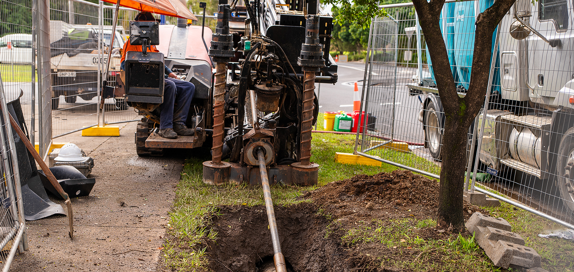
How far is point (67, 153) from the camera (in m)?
5.613
